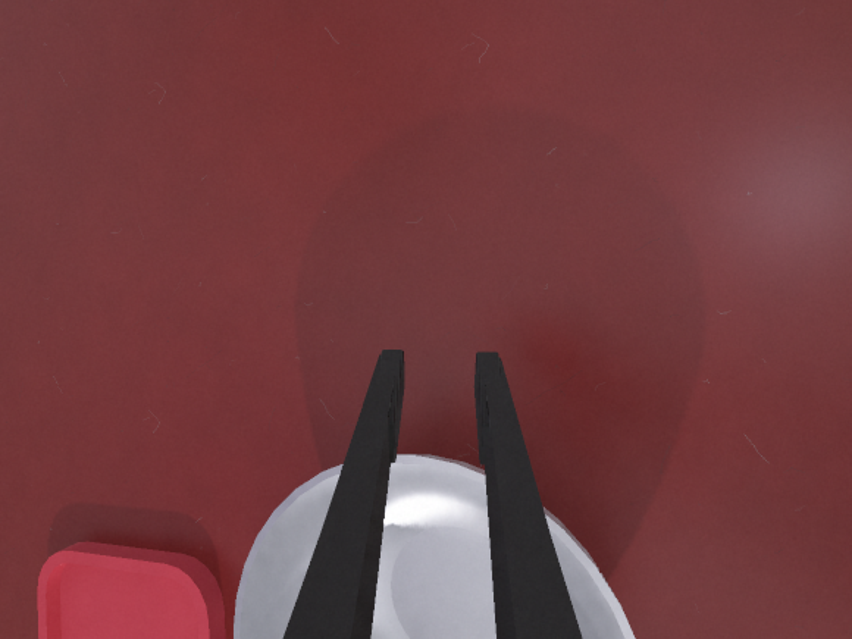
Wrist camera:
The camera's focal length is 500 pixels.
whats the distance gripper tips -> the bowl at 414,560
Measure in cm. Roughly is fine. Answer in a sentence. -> The distance from the fingertips to the bowl is 13 centimetres.
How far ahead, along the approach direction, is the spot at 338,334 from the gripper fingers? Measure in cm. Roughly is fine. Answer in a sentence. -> The forward distance from the fingertips along the gripper's pointing direction to the spot at 338,334 is 9 centimetres.
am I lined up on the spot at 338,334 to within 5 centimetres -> no
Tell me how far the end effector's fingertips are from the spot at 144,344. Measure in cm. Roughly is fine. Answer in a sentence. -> Measured at the fingertips, my distance to the spot at 144,344 is 22 centimetres.
